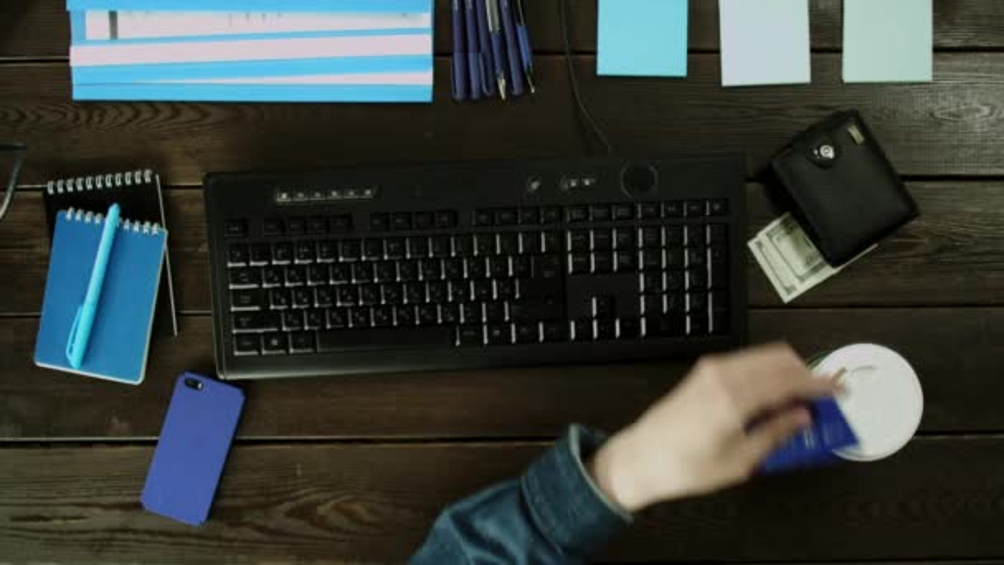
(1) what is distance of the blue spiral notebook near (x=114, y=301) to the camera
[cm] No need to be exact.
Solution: Close to 106 cm.
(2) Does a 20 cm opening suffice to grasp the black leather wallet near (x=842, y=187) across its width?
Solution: Yes
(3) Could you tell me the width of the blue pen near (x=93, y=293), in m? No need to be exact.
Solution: About 0.01 m across.
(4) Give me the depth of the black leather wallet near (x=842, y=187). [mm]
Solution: Depth: 1027 mm.
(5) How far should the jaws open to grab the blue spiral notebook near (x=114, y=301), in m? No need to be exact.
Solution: I'd say 0.10 m.
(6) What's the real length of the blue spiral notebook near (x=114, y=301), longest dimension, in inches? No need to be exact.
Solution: I'd guess 5 in.
